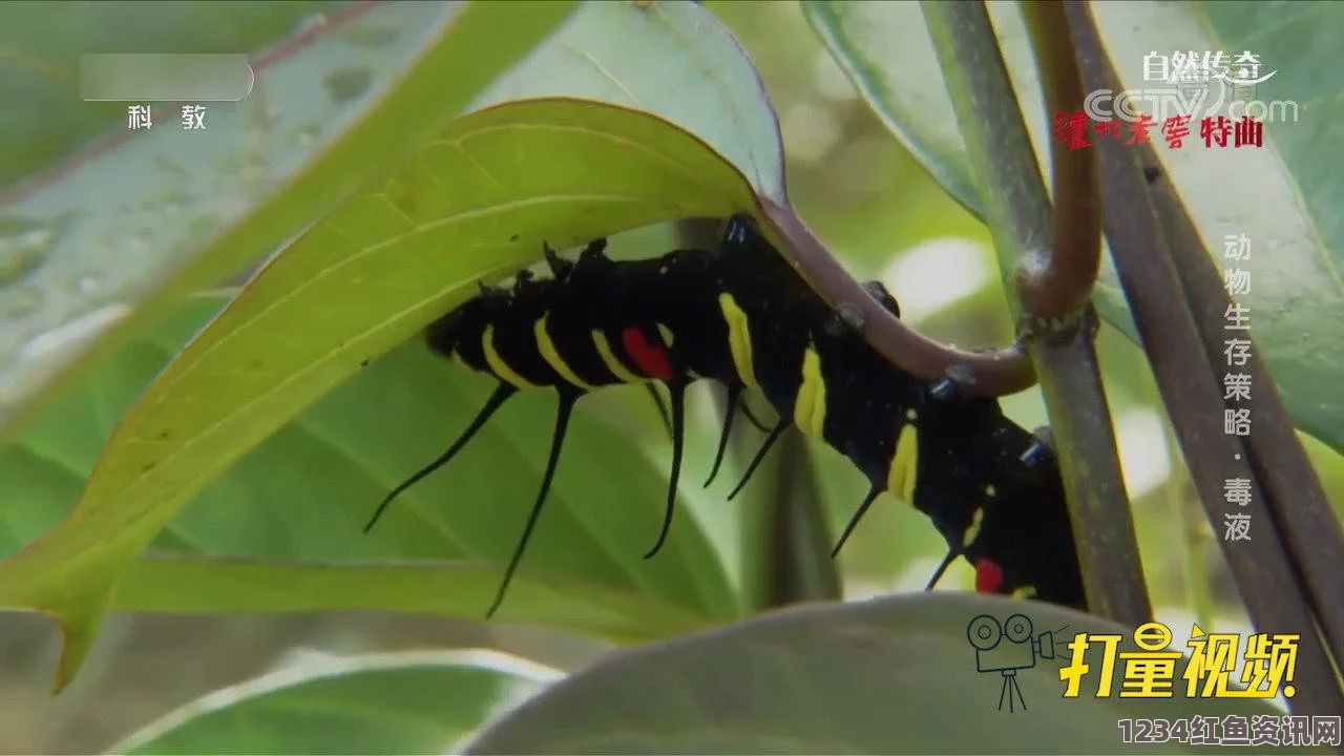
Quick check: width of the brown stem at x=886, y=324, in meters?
0.003 meters

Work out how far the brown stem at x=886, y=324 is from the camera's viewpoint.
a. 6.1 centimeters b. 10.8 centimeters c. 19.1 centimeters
b

